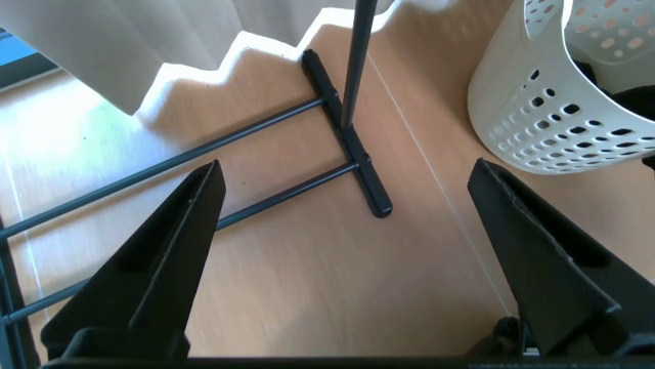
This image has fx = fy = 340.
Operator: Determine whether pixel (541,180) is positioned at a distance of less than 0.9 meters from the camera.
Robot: yep
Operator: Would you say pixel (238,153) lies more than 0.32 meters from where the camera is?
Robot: yep
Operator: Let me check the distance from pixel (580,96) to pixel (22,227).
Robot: 0.951 meters
